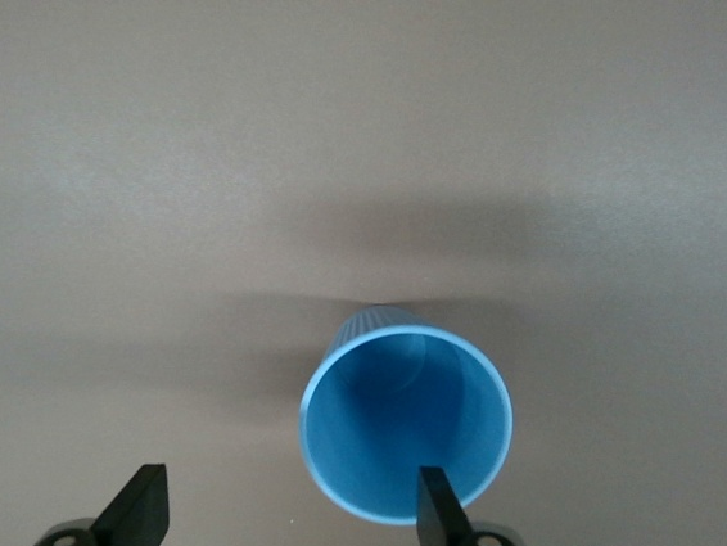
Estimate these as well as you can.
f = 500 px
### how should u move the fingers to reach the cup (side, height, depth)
Roughly 5.7 cm to the right, 0.2 cm up and 12.7 cm forward.

